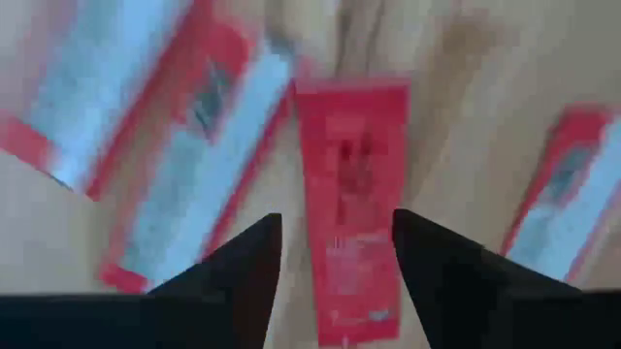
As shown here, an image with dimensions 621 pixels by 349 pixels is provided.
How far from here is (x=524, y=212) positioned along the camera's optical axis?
0.134 m

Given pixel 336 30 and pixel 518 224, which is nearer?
pixel 336 30

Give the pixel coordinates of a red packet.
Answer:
[351, 184]

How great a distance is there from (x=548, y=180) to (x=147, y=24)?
0.162m

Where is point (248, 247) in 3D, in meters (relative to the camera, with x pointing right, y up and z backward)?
(-0.015, -0.017, -0.076)

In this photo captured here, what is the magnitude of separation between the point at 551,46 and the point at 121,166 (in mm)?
159

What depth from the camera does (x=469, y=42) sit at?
0.353 ft

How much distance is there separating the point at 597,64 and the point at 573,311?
0.116 meters

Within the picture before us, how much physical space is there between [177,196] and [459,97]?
4.34 inches

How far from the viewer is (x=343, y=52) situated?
0.105 m

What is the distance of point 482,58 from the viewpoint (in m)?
0.110

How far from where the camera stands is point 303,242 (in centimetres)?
13.0

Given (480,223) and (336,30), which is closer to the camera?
(336,30)

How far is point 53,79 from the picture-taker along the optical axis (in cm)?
10.0

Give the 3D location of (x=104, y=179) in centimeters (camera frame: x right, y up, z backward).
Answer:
(-7.5, -0.1, -11.3)

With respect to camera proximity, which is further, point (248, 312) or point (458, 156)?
point (458, 156)

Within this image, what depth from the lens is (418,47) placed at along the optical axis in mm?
107

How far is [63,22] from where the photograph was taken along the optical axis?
3.72 inches
